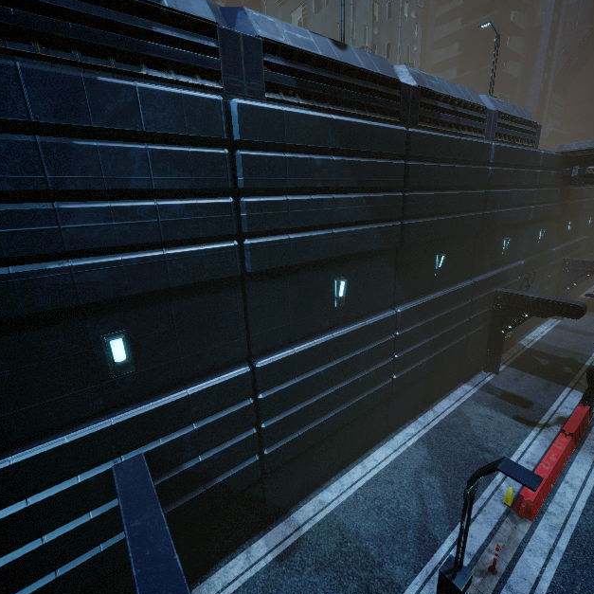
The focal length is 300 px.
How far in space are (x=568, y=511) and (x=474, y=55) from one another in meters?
51.5

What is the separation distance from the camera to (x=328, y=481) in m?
11.2

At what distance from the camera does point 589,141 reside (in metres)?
27.5

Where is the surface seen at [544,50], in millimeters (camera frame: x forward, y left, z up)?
(41141, -33770, 33623)

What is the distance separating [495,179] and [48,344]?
1674 centimetres

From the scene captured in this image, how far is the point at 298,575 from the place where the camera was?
8.44 metres

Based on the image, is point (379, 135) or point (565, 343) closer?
point (379, 135)

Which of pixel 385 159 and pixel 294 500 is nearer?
pixel 385 159

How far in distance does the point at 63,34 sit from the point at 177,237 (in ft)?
11.3

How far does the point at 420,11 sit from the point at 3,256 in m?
41.0

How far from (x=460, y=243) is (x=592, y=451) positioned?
9.66 meters

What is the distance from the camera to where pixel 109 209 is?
5207 millimetres

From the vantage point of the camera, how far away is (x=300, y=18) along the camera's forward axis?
2722cm

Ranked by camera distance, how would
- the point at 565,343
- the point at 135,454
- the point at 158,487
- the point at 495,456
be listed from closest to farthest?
the point at 135,454 → the point at 158,487 → the point at 495,456 → the point at 565,343

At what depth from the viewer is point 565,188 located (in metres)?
19.7

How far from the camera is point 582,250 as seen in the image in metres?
25.9

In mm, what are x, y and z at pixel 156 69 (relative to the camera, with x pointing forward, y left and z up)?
(5715, 2647, 4299)

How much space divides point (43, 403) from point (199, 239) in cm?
407

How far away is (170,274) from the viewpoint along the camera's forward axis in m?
6.04

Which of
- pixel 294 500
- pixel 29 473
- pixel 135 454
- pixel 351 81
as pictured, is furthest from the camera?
pixel 294 500

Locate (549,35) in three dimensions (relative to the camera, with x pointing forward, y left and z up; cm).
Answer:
(4045, -3385, 3510)

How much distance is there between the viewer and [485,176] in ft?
42.3

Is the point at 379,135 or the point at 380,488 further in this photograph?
the point at 380,488
